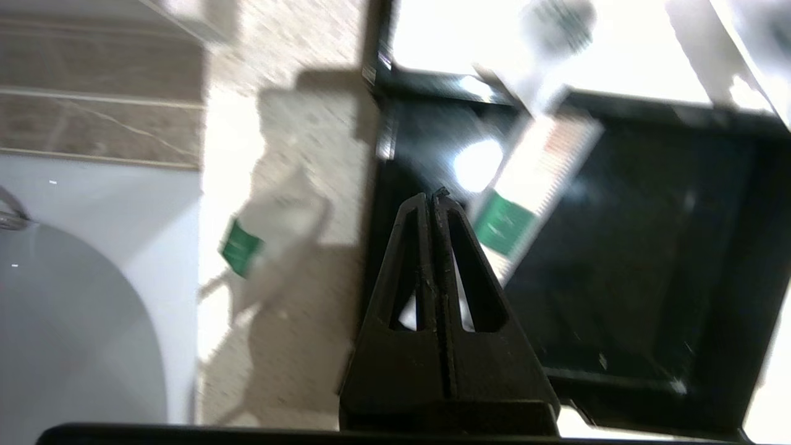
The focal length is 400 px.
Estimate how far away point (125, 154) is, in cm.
49.2
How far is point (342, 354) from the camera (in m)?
0.250
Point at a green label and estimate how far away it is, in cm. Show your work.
Pixel: (243, 245)
Opposite edges: (225, 240), (252, 256)
Apparent span = √((252 - 225)² + (256 - 240)²) = 31 px
Real span ≈ 1.7 cm
Distance from the camera = focal length × real span / apparent span = 400 × 1.7 / 31 = 21.9 cm
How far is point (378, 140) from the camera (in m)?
0.232
